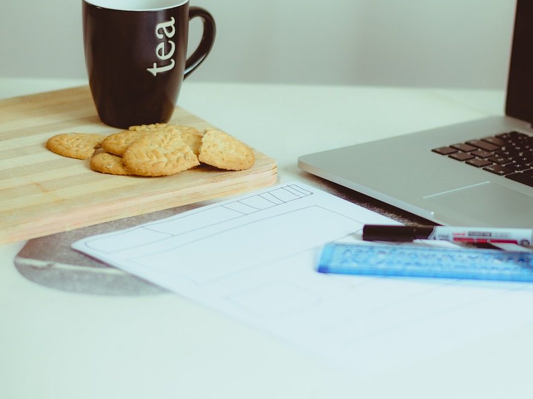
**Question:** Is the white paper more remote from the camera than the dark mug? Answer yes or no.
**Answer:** no

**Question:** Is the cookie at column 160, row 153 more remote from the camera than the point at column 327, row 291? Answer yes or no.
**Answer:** yes

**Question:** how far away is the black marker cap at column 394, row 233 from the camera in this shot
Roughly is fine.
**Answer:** 0.77 metres

